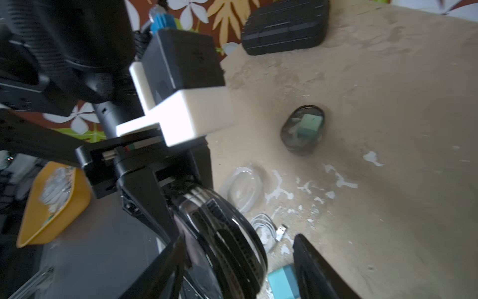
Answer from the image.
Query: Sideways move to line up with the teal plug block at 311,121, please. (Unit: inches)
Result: right: 6.0
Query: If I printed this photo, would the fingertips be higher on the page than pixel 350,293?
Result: yes
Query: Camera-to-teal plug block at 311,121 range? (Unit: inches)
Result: 13.9
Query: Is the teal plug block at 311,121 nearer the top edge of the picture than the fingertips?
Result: yes
